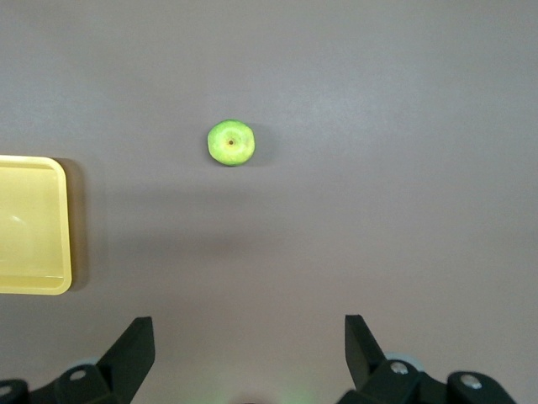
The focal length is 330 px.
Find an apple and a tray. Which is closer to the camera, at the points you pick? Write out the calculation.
Apple: at (230, 139), depth ≈ 53.6 cm
Tray: at (34, 222), depth ≈ 62.0 cm
Comparison: 53.6 < 62.0
Answer: apple
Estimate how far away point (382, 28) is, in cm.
56.4
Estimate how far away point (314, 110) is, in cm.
58.9
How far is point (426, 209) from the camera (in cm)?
62.2
